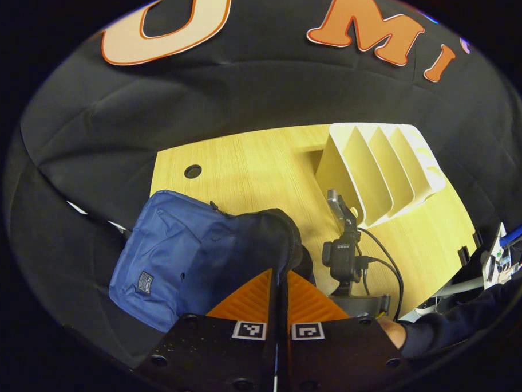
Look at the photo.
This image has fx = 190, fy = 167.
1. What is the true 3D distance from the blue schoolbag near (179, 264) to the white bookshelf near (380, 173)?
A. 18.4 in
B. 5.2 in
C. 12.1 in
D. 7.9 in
A. 18.4 in
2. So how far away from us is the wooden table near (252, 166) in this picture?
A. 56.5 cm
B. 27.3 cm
A. 56.5 cm
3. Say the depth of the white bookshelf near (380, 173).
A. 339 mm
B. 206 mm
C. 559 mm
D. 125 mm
A. 339 mm
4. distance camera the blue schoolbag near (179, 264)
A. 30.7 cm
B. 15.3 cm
A. 30.7 cm
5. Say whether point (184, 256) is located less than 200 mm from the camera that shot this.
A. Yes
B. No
B. No
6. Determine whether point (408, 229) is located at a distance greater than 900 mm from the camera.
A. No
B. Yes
A. No
